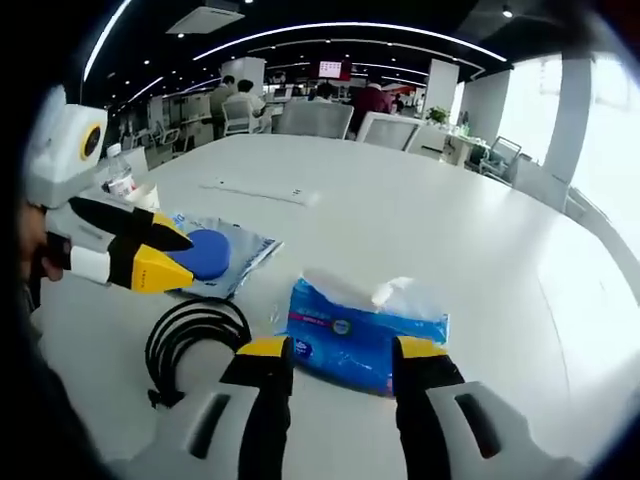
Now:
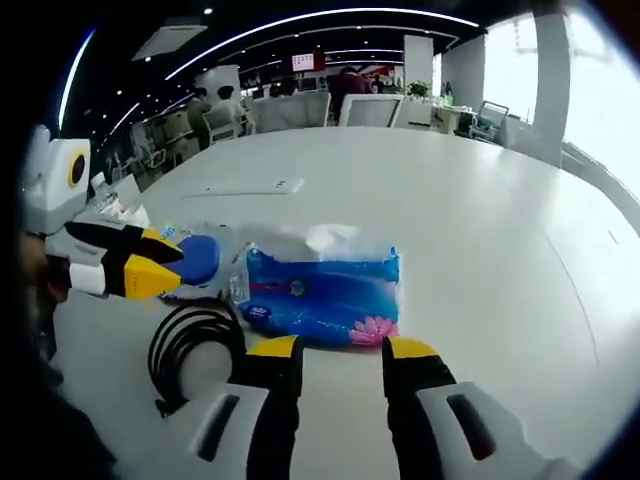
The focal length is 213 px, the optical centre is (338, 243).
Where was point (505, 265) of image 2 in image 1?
[498, 305]
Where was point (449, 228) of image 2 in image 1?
[452, 264]
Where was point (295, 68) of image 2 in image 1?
[321, 74]
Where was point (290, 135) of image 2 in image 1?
[308, 142]
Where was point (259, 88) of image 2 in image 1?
[282, 87]
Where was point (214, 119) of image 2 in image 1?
[232, 110]
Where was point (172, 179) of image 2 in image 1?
[184, 164]
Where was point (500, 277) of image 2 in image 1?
[492, 316]
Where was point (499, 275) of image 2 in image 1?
[491, 314]
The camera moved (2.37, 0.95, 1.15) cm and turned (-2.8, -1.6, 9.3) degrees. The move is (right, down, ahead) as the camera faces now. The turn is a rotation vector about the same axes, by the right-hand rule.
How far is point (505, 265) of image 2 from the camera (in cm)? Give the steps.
Match in image 1: (498, 305)
Lens distortion: too large to triangulate
Depth ≈ 21.0 cm
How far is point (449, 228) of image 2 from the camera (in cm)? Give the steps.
Match in image 1: (452, 264)
Lens distortion: too large to triangulate
Depth ≈ 26.9 cm
